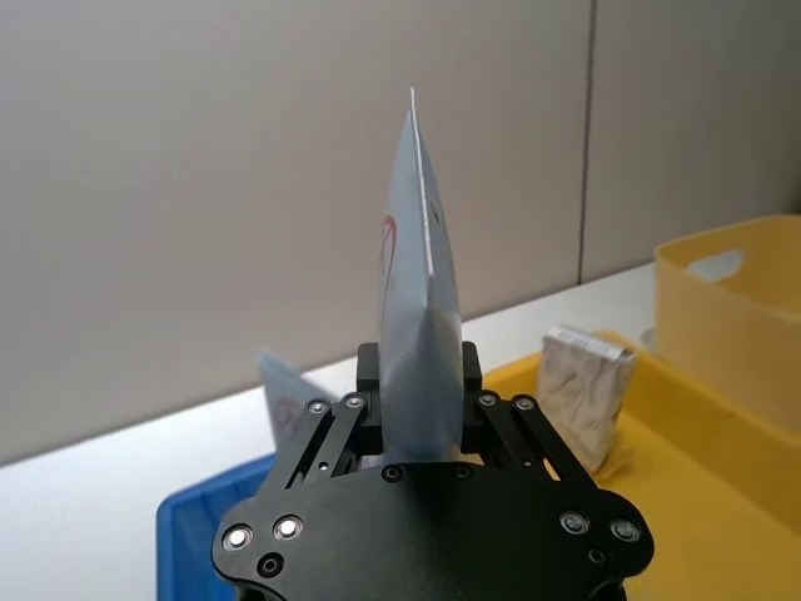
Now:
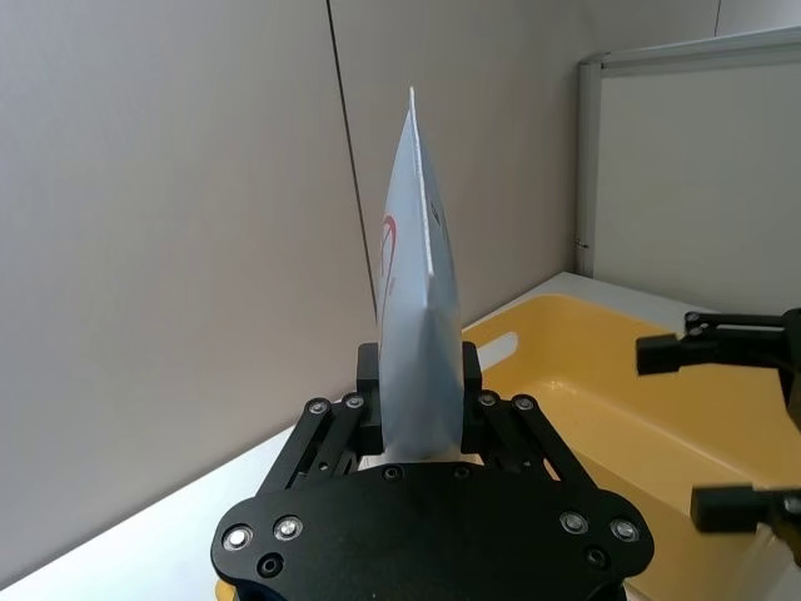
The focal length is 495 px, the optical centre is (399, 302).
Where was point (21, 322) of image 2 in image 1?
[312, 169]
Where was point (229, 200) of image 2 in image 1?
[476, 86]
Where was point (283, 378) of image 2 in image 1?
[489, 268]
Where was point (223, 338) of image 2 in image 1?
[449, 217]
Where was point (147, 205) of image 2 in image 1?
[412, 81]
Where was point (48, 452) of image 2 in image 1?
[311, 284]
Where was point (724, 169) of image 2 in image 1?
out of view
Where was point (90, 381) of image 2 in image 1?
[347, 231]
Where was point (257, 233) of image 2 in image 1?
[493, 122]
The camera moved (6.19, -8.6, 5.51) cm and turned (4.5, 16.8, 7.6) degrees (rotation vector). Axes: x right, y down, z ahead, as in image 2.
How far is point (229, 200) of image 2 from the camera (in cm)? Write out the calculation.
Match in image 1: (476, 86)
Lens distortion: small
With the camera's turn undone = (476, 86) rotated by (-4.5, -16.8, -7.6) degrees = (304, 131)
Parallax in x = 304 − 229 = 75 px
Pixels from centre = 304 − 399 = -95 px
Depth = (focal length × move right − pixels from centre × move ahead) ÷ parallax = (495 × 6.19 − (-95) × 5.51) ÷ 75 = (3064.05 − (-523.45)) ÷ 75 = 3587.5 ÷ 75 = 47.8 cm
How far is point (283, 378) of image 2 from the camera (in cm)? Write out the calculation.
Match in image 1: (489, 268)
Lens distortion: small
With the camera's turn undone = (489, 268) rotated by (-4.5, -16.8, -7.6) degrees = (340, 305)
Parallax in y = 305 − 378 = -73 px
Pixels from centre = 305 − 302 = 3 px
Depth = (focal length × move down − pixels from centre × move ahead) ÷ parallax = (495 × (-8.6) − 3 × 5.51) ÷ (-73) = (-4257 − 16.53) ÷ (-73) = -4273.53 ÷ (-73) = 58.5 cm
